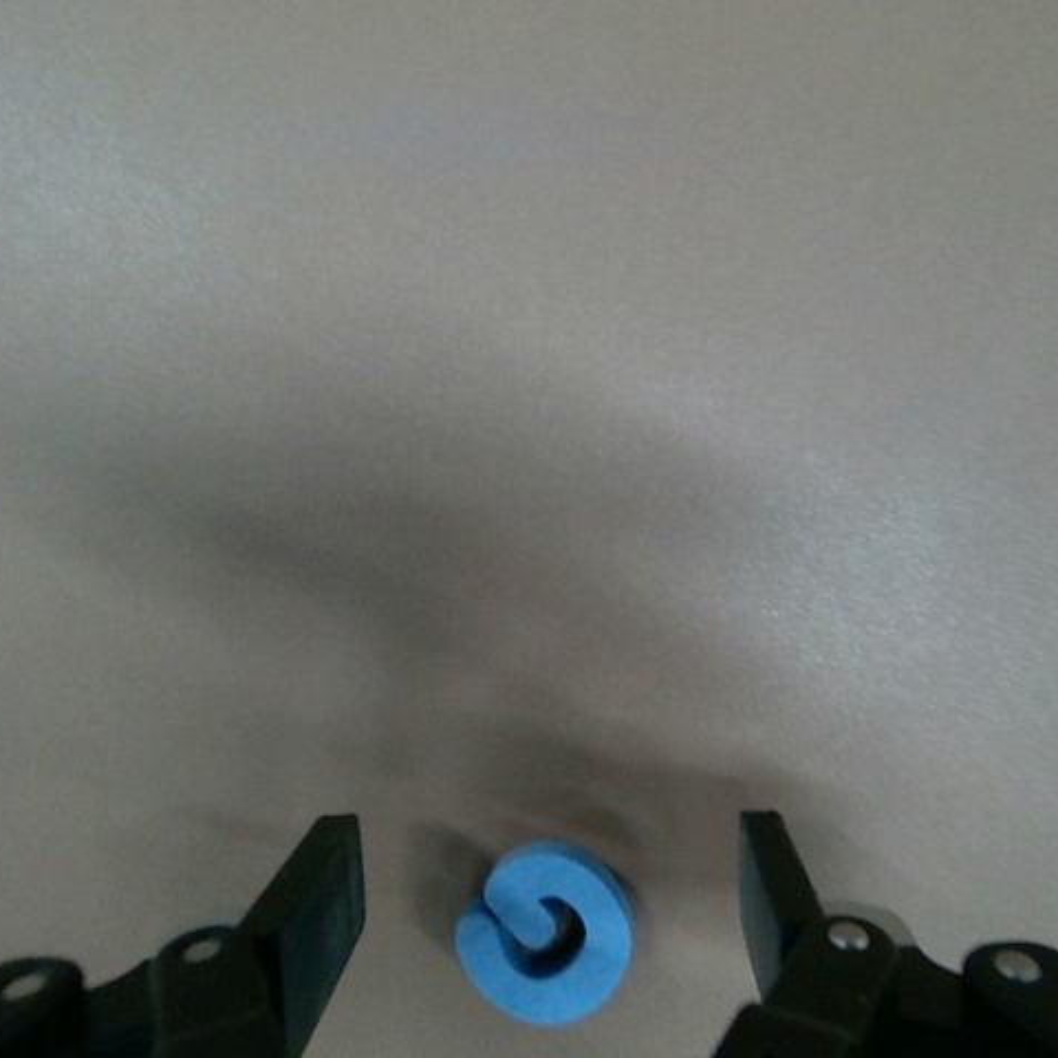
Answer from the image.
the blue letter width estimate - 3.0 cm
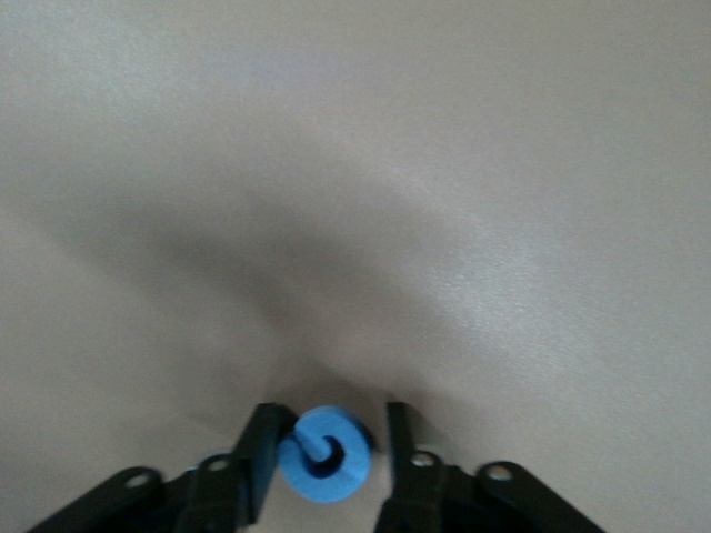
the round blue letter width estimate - 2.8 cm
